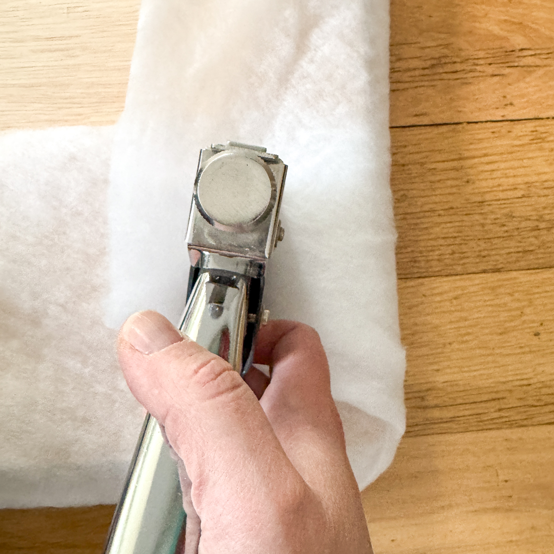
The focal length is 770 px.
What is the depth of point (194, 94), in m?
0.25
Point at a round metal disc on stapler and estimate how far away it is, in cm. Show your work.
Position in the image: (234, 189)
Endpoints: (195, 191), (273, 187)
Apparent span = √((273 - 195)² + (191 - 187)²) = 78 px
True span ≈ 1.9 cm
Depth = focal length · true span / apparent span = 770 · 1.9 / 78 = 18.8 cm
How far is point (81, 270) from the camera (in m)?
0.24
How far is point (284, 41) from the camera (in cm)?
24.9
